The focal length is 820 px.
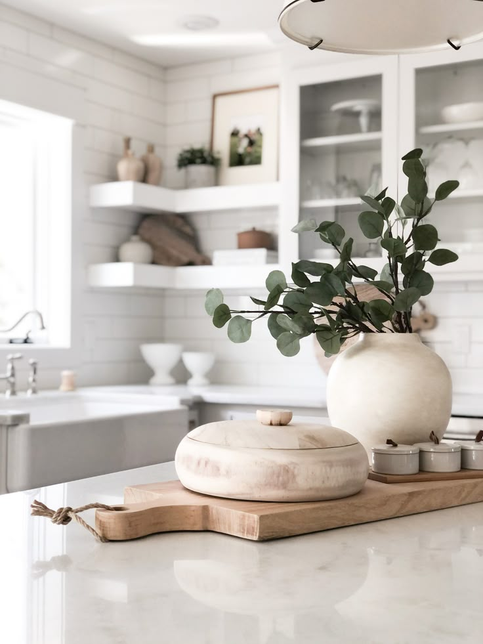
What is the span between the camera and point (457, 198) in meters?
3.67

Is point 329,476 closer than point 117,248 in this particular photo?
Yes

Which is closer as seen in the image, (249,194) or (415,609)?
(415,609)

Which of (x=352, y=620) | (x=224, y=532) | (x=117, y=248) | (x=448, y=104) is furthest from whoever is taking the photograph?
(x=117, y=248)

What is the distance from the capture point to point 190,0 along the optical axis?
3.73 m

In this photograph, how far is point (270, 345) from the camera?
444 centimetres

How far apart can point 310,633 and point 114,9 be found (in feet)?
11.9

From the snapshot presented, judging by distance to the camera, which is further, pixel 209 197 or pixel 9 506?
pixel 209 197

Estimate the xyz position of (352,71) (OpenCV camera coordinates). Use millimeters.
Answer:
(529, -1192, 3902)

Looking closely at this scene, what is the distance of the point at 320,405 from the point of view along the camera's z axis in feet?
11.5

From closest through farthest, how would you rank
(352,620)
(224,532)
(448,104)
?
(352,620) < (224,532) < (448,104)

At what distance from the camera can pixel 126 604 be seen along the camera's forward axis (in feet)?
2.53

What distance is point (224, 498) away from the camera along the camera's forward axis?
1115mm

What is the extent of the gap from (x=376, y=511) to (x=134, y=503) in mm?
340

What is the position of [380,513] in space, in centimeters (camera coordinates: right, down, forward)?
(19, 27, 115)

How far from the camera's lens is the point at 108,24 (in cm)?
405

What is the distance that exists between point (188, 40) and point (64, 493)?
348 centimetres

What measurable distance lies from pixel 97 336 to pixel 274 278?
121 inches

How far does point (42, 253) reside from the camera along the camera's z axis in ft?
13.7

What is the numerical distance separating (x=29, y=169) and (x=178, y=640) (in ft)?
12.4

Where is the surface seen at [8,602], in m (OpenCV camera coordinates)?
(-0.22, 0.26, 0.77)

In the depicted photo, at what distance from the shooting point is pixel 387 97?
3.79m

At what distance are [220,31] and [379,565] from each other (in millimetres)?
3678
